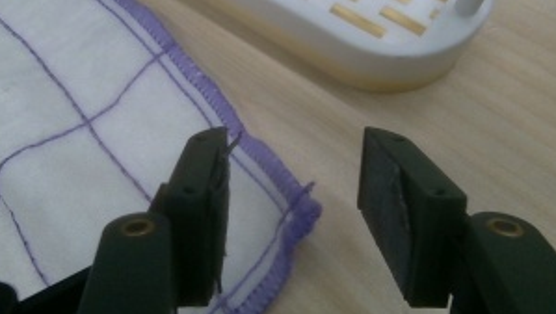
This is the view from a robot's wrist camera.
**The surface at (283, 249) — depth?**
13.5 cm

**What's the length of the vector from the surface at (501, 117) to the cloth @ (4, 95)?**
19.1 cm

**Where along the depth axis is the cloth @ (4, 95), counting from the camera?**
15.7 cm

